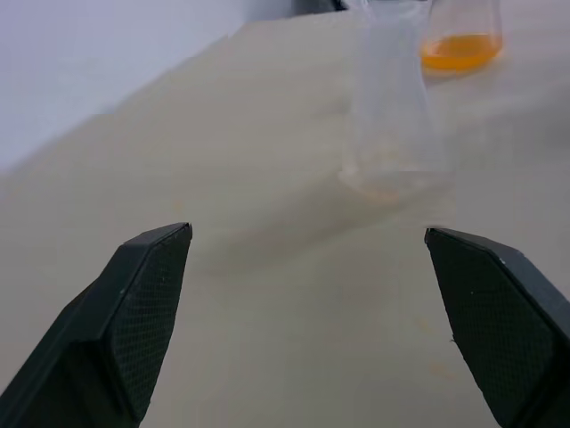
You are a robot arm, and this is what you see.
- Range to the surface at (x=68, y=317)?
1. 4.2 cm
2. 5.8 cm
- 2
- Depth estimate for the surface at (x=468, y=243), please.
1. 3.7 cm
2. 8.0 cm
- 2
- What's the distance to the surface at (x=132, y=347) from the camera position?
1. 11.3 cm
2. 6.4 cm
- 2
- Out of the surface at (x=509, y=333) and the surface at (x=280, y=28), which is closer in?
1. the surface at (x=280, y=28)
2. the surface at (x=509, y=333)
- 2
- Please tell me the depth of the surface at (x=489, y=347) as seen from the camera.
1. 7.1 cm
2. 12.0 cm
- 1
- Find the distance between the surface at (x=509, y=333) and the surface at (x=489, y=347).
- 0.7 cm.
